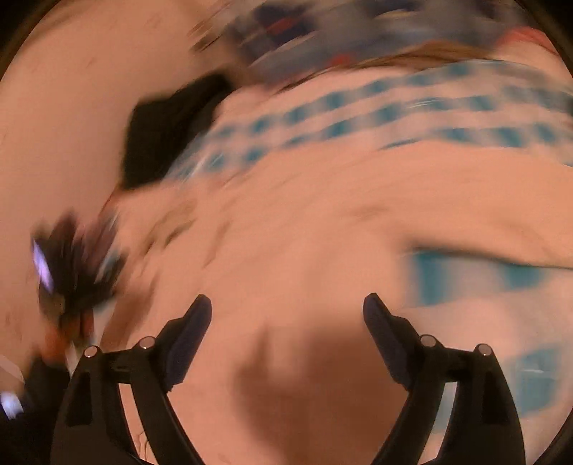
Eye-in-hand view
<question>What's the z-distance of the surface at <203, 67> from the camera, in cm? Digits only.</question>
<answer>85</answer>
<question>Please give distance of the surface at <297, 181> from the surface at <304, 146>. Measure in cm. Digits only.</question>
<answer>12</answer>
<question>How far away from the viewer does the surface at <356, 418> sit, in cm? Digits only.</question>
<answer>12</answer>
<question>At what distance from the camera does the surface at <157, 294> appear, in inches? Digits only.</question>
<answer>13</answer>
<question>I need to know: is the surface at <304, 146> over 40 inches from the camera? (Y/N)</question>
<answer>N.</answer>
